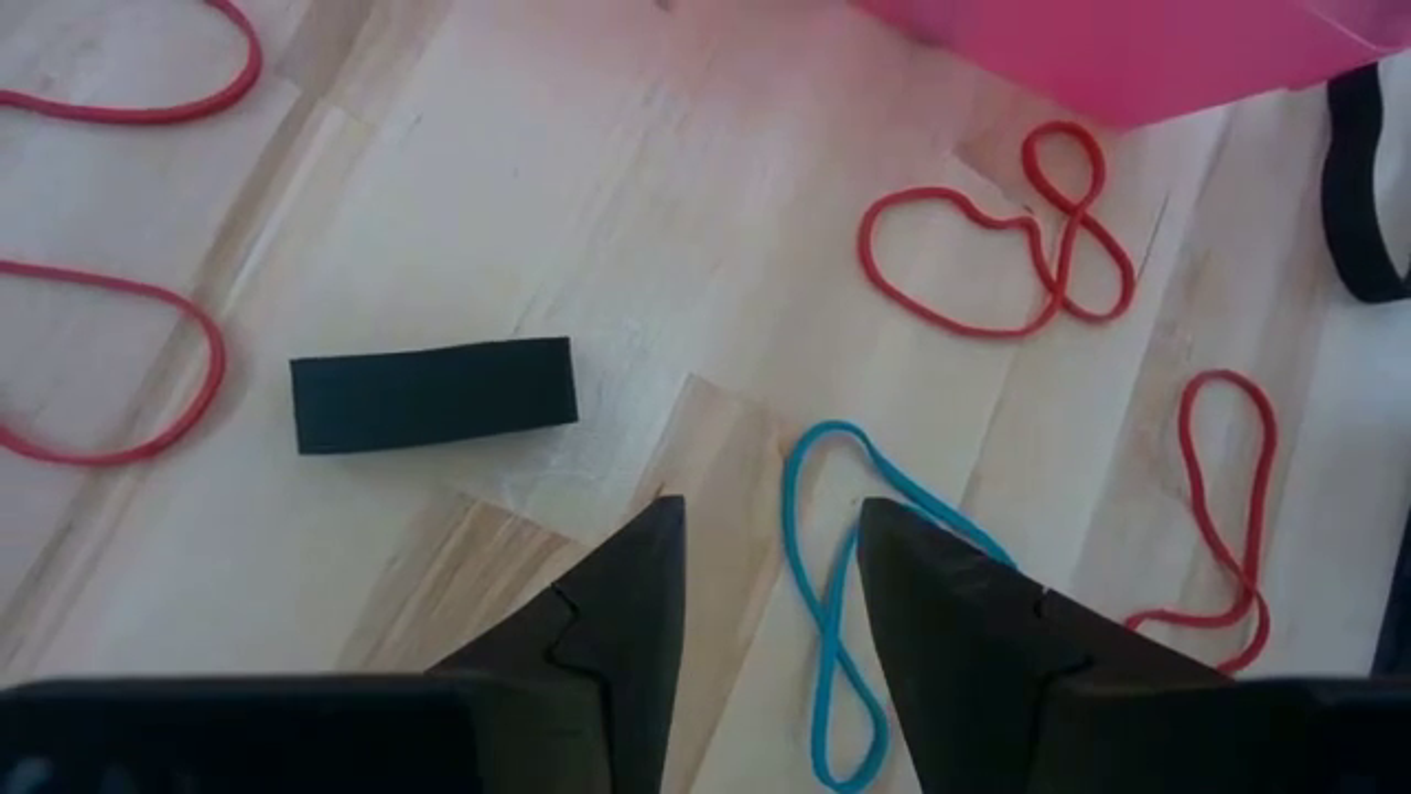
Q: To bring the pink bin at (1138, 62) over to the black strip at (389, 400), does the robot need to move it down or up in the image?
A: down
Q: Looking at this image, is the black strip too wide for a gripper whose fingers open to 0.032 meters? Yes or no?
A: no
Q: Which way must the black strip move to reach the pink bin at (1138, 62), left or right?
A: right
